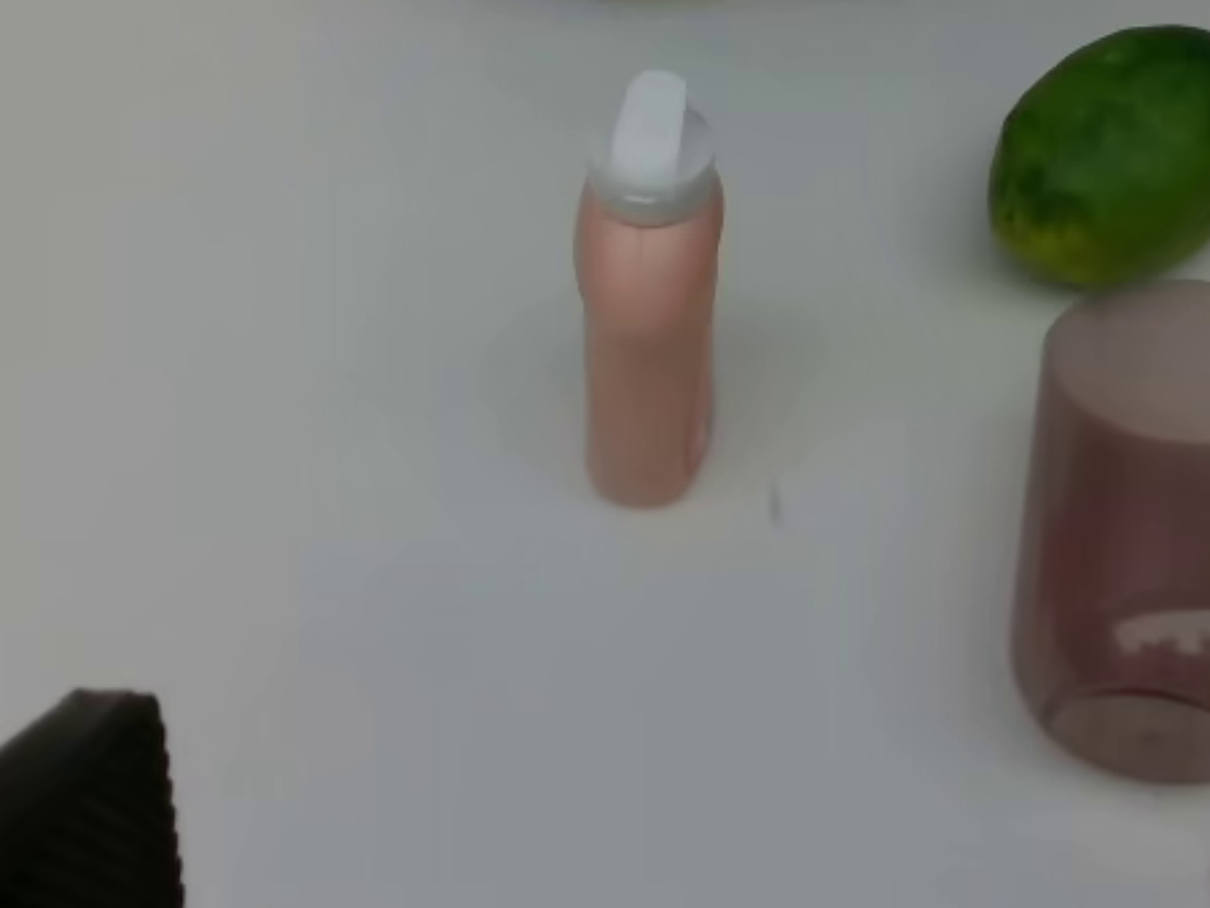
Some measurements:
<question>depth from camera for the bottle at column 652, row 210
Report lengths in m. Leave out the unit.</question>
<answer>0.333</answer>
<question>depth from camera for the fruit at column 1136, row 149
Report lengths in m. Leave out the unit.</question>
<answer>0.413</answer>
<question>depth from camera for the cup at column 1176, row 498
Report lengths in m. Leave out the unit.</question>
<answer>0.339</answer>
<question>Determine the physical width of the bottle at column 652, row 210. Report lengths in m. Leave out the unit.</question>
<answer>0.029</answer>
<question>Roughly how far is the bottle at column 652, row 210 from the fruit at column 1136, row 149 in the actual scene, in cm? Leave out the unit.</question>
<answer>14.7</answer>
